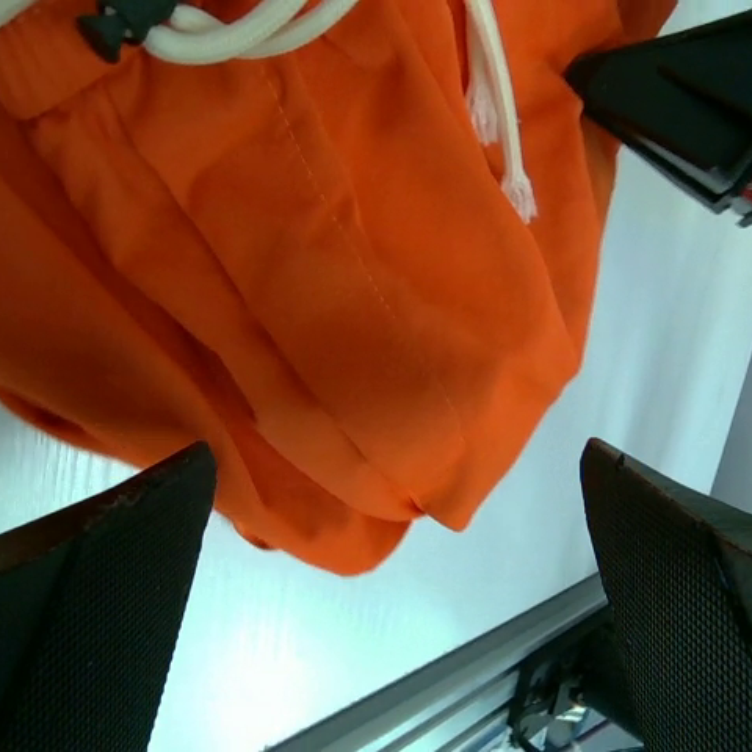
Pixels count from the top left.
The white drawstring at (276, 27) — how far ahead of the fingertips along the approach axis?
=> 4.9 centimeters
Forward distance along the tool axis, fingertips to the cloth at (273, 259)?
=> 3.2 centimeters
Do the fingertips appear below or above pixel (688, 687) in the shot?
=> above
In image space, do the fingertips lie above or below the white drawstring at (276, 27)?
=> below
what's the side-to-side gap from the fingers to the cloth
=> 2.8 centimeters to the left
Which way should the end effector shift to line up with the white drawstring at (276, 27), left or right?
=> left
